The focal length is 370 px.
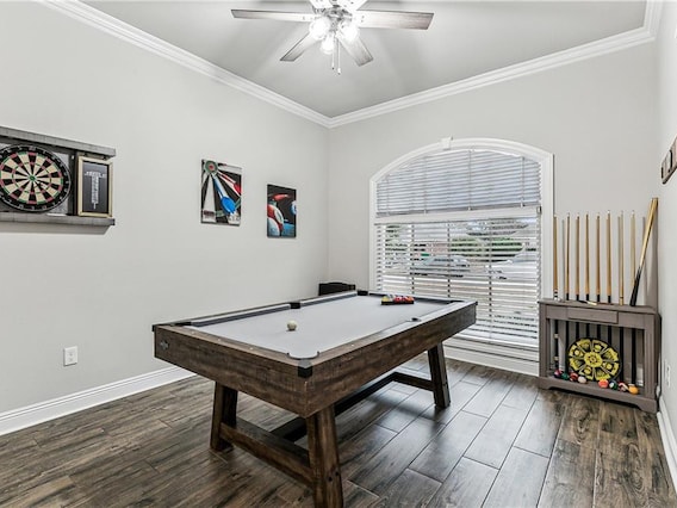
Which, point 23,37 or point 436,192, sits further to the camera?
point 436,192

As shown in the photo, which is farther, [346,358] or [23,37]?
[23,37]

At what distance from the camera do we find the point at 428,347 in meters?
2.13

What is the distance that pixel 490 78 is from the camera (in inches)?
145

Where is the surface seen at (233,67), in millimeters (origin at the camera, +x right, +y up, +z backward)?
(-1021, 1798, -3490)

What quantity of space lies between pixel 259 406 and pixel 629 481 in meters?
2.21

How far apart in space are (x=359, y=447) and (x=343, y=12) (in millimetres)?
2620

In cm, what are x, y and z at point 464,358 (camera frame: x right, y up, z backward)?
(131, -109, -389)

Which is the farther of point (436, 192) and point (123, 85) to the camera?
point (436, 192)

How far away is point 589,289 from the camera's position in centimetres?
319

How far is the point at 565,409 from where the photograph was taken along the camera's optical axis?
2.74m

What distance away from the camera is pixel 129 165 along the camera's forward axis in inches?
114

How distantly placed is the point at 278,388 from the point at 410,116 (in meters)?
3.72

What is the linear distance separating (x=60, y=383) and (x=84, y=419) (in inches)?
12.4

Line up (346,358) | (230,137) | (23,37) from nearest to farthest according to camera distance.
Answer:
(346,358)
(23,37)
(230,137)

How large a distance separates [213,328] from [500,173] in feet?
10.3

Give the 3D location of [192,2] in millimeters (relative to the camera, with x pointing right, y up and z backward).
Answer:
(-1044, 1789, -2570)

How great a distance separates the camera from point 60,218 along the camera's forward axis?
8.01ft

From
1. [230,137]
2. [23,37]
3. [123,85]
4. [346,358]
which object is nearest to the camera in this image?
[346,358]

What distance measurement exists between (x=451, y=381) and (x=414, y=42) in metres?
2.93

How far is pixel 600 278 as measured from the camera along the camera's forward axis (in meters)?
3.17

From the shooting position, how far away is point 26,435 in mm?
2229

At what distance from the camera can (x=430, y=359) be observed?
2.70 m
